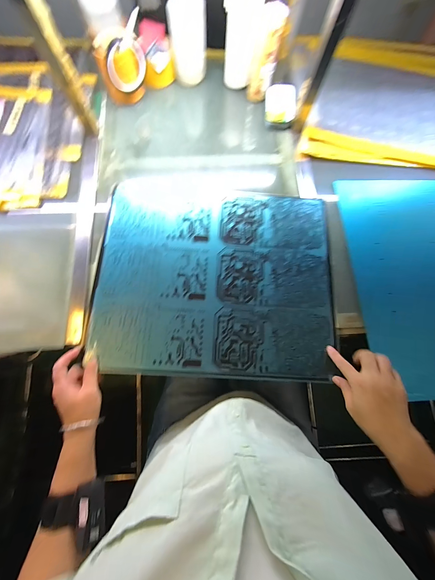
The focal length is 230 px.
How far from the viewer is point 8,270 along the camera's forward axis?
0.485 meters

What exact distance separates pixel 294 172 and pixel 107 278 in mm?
493

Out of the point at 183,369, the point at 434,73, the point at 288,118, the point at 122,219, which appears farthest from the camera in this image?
the point at 434,73

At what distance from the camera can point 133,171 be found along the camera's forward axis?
540 mm

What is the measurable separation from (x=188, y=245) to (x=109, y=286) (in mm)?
183

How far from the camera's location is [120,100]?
0.574 meters

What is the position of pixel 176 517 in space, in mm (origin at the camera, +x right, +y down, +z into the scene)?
(-36, 199, 201)

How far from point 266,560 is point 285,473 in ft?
0.238

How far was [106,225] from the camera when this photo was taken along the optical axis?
49.9 centimetres

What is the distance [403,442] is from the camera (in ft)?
1.008

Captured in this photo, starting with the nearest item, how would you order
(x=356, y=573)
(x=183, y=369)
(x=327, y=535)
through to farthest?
(x=356, y=573) → (x=327, y=535) → (x=183, y=369)

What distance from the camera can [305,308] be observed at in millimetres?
469

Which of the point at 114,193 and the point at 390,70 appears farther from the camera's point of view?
the point at 390,70

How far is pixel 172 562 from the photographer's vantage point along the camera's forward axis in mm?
176

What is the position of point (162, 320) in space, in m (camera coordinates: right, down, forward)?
(-0.109, 0.061, 0.452)

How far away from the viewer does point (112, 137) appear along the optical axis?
56.1 centimetres

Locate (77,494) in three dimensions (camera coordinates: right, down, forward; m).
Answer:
(-0.188, 0.275, 0.311)

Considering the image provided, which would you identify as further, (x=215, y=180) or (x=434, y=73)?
(x=434, y=73)

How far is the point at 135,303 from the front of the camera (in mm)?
459

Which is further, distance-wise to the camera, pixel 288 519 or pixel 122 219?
pixel 122 219

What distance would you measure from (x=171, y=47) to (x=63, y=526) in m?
0.908

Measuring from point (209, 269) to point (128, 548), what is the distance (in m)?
0.391

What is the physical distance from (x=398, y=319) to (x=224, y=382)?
0.501 meters
